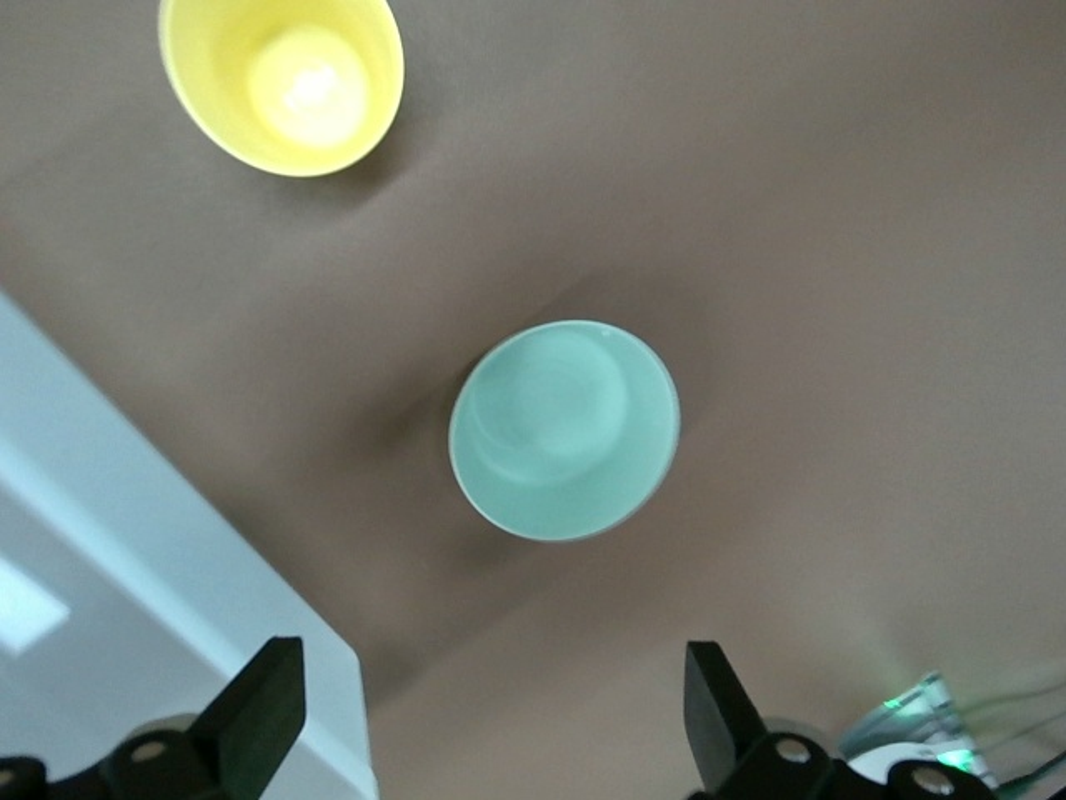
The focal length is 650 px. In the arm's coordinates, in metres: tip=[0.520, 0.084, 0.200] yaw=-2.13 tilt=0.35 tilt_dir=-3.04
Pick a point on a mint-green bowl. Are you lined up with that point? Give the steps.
Mint-green bowl: at (563, 432)
Where the gripper would land: (437, 396)
Error right in the image ≈ 0.070 m
Error up in the image ≈ -0.027 m
Image right, in the arm's axes = (cos(yaw), sin(yaw)) = (cos(-2.13), sin(-2.13)) = (-0.531, -0.848)
Image up, in the arm's axes = (-sin(yaw), cos(yaw)) = (0.848, -0.531)
Move = error right * image right + error up * image up = 0.070 * (-0.531, -0.848) + (-0.027) * (0.848, -0.531) = (-0.060, -0.045) m
New position = tip + move = (0.520, 0.084) + (-0.060, -0.045) = (0.460, 0.039) m
Distance to move = sqrt((-0.060)^2 + (-0.045)^2) = 0.075 m
Lined up (within 0.02 m)? 0.075 >= 0.02, so no
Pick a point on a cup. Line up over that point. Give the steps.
Cup: at (293, 84)
Where the gripper would land: (437, 396)
Error right in the image ≈ -0.053 m
Error up in the image ≈ 0.152 m
Image right, in the arm's axes = (cos(yaw), sin(yaw)) = (cos(-2.13), sin(-2.13)) = (-0.531, -0.848)
Image up, in the arm's axes = (-sin(yaw), cos(yaw)) = (0.848, -0.531)
Move = error right * image right + error up * image up = -0.053 * (-0.531, -0.848) + 0.152 * (0.848, -0.531) = (0.157, -0.036) m
New position = tip + move = (0.520, 0.084) + (0.157, -0.036) = (0.677, 0.048) m
Distance to move = sqrt(0.157^2 + (-0.036)^2) = 0.161 m
Lined up already (within 0.02 m)? 0.161 >= 0.02, so no
